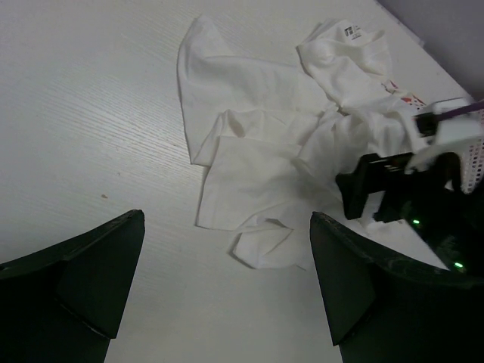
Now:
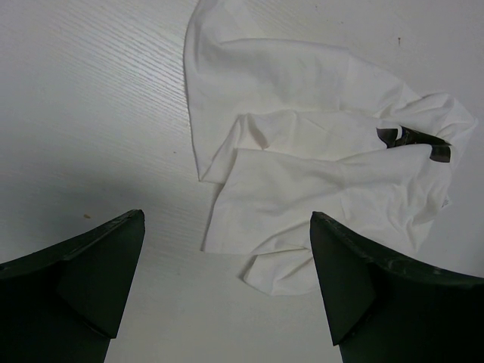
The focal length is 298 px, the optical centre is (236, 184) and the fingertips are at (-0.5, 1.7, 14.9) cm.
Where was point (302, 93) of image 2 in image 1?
[267, 98]
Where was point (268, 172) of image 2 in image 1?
[245, 155]
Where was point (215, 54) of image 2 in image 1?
[201, 66]
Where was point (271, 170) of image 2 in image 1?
[248, 154]
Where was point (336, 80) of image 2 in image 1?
[291, 88]
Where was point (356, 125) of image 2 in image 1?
[309, 122]
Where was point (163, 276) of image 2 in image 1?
[165, 251]
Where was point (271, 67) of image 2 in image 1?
[243, 77]
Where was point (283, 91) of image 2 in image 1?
[252, 96]
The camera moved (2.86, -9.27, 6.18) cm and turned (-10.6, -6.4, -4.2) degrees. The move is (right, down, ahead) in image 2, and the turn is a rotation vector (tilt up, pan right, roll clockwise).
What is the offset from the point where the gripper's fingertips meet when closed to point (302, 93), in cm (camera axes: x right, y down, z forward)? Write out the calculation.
In image 1: (267, 98)
Lens distortion: small
With the camera's turn undone = (267, 98) rotated by (10.6, 6.4, 4.2) degrees = (314, 36)
Disparity in y = 36 - 93 = -57 px
Pixels from centre = 36 - 184 = -148 px
Depth = (focal length · move down - pixels from centre · move ahead) / disparity = (298 · (-9.27) - (-148) · 6.18) / (-57) = (-2762.46 - (-914.64)) / (-57) = -1847.82 / (-57) = 32.4 cm
Right of the camera ≈ 7.3 cm
Down from the camera ≈ -9.9 cm
From the fingertips = (right, down, depth) - fingertips = (7.3, -9.9, 32.4) - (-0.5, 1.7, 14.9) = (7.8, -11.6, 17.5) cm
Between the fingers? no
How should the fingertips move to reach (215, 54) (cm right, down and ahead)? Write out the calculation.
In image 1: (201, 66)
Lens distortion: small
With the camera's turn undone = (201, 66) rotated by (10.6, 6.4, 4.2) degrees = (244, -4)
Disparity in y = -4 - 54 = -58 px
Pixels from centre = -4 - 184 = -188 px
Depth = (focal length · move down - pixels from centre · move ahead) / disparity = (298 · (-9.27) - (-188) · 6.18) / (-58) = (-2762.46 - (-1161.84)) / (-58) = -1600.62 / (-58) = 27.6 cm
Right of the camera = (x - centre x) · depth / focal length = (215 - 236) · 27.6 / 298 = -1.9 cm
Down from the camera = (y - centre y) · depth / focal length = (54 - 184) · 27.6 / 298 = -12.0 cm
From the fingertips = (right, down, depth) - fingertips = (-1.9, -12.0, 27.6) - (-0.5, 1.7, 14.9) = (-1.4, -13.7, 12.7) cm
Between the fingers? no
